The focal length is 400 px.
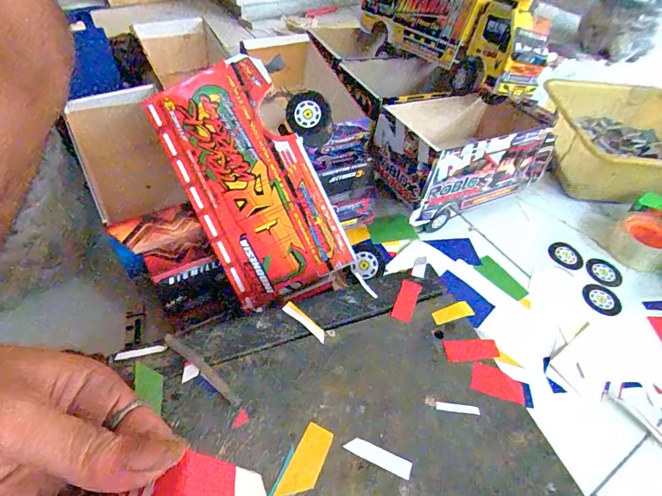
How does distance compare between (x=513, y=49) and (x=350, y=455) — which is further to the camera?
(x=513, y=49)

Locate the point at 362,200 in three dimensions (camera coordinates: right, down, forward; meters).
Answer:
(0.049, -0.073, 0.607)

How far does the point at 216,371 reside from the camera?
29.2 cm

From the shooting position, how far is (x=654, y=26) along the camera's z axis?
1.027 meters

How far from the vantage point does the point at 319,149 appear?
0.556 meters

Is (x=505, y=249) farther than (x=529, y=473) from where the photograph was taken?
Yes

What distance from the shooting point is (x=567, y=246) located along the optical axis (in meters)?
0.659

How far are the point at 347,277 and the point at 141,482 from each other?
12.11 inches

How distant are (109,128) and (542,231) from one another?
0.715 meters

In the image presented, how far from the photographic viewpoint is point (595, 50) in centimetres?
116.3

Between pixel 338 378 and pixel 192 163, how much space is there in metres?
0.281

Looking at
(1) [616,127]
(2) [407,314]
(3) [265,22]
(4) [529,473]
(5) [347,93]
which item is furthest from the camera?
(3) [265,22]

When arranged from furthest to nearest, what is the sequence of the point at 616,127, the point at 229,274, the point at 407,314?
the point at 616,127 > the point at 229,274 > the point at 407,314

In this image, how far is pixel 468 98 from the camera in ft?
2.065

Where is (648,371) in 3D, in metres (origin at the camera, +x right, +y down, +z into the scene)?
(0.421, 0.164, 0.525)

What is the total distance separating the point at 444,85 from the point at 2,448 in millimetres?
719

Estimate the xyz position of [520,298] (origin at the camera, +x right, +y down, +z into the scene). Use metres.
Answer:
(0.285, 0.076, 0.596)

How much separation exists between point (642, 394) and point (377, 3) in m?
0.723

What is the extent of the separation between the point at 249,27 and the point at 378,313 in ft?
3.977

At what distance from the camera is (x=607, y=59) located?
1088 millimetres

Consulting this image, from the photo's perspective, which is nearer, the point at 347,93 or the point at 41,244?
the point at 41,244

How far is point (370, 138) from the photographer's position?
58.2 cm

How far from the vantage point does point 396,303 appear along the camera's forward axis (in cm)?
34.0
